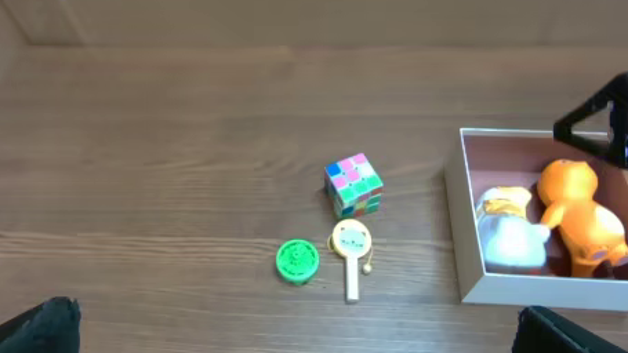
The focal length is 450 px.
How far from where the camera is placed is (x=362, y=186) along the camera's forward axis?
1.831 ft

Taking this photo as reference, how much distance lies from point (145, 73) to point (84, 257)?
0.332 metres

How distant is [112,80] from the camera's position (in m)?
0.739

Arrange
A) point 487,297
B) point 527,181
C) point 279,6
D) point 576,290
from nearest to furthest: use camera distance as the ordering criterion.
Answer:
point 576,290 < point 487,297 < point 527,181 < point 279,6

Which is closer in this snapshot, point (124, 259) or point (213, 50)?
point (124, 259)

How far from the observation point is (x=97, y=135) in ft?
2.219

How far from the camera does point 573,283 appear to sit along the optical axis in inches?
18.05

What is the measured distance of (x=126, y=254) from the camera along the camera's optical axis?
0.570 metres

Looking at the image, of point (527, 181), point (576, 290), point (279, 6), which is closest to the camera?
point (576, 290)

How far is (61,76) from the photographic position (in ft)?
2.447

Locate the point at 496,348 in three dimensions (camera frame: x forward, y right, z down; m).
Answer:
(0.509, 0.203, 0.191)

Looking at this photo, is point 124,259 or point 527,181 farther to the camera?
point 527,181

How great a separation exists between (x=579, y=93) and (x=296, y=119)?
1.478 feet

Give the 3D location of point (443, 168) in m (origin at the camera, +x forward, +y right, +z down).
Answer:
(0.639, 0.182, -0.011)

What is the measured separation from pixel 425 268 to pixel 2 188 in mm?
598

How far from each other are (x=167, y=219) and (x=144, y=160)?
11.1 centimetres

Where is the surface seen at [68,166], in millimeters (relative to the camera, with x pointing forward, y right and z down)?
(646, -363, -15)

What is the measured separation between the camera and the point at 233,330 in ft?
1.706

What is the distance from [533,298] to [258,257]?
0.322 metres

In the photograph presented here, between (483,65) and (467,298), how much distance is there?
16.22 inches

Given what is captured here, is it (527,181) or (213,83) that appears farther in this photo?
(213,83)

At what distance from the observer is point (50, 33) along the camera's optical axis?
0.769m

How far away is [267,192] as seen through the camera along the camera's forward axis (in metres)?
0.619
